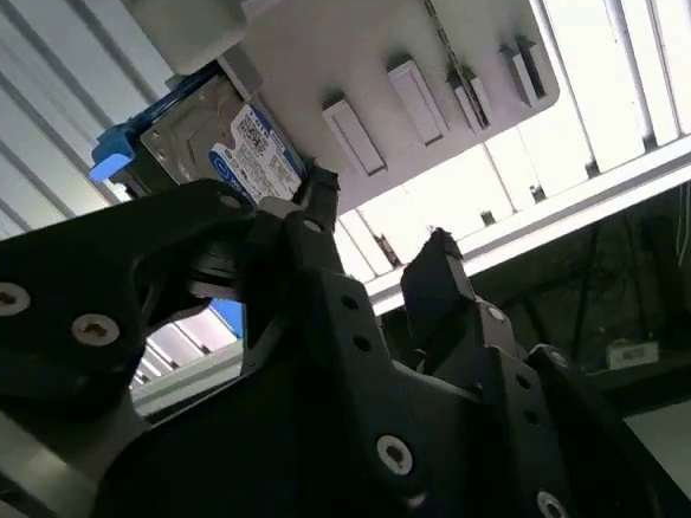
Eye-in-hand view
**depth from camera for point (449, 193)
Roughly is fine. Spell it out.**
three hundred forty-seven millimetres

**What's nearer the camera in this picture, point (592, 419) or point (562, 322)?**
point (592, 419)

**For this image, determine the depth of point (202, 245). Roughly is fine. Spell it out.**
ninety-eight millimetres

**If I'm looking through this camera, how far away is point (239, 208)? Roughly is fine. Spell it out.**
one hundred seven millimetres

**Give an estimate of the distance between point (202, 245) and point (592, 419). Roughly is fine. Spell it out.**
ninety millimetres

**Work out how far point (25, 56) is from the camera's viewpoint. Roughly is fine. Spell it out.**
three hundred millimetres

